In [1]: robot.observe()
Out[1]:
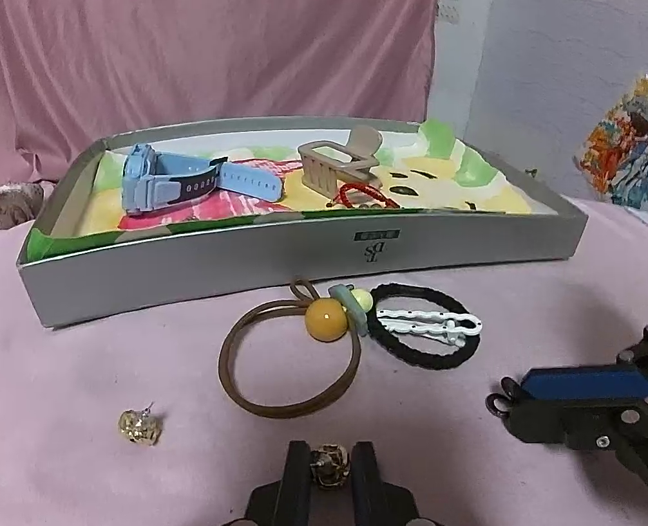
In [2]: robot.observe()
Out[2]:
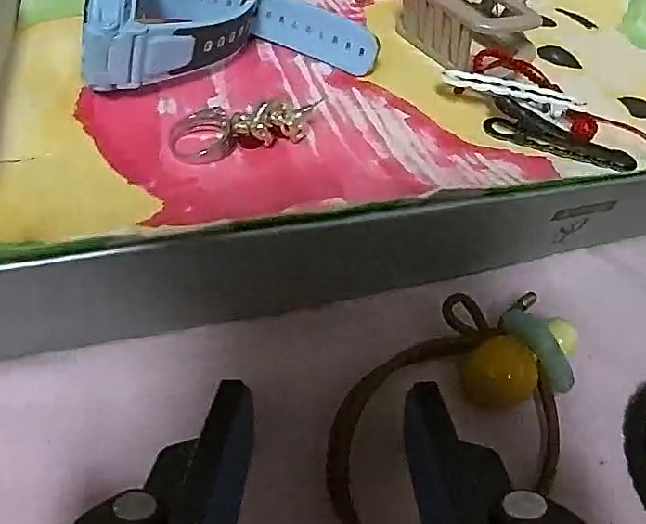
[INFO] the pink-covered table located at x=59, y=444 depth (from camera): 0.11 m.
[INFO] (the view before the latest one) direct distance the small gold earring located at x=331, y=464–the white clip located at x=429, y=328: 0.08 m.
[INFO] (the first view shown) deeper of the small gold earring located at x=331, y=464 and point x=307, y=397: Point x=307, y=397.
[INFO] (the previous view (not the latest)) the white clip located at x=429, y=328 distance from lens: 0.17 m.
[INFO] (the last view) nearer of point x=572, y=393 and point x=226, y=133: Point x=572, y=393.
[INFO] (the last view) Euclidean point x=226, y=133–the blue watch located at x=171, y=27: 0.04 m.
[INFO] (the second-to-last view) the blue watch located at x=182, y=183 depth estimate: 0.24 m.
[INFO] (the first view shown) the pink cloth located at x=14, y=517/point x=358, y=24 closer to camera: The pink cloth located at x=14, y=517.
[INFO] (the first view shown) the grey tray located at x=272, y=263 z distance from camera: 0.18 m.
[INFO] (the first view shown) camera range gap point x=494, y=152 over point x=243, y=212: 1.01 m.
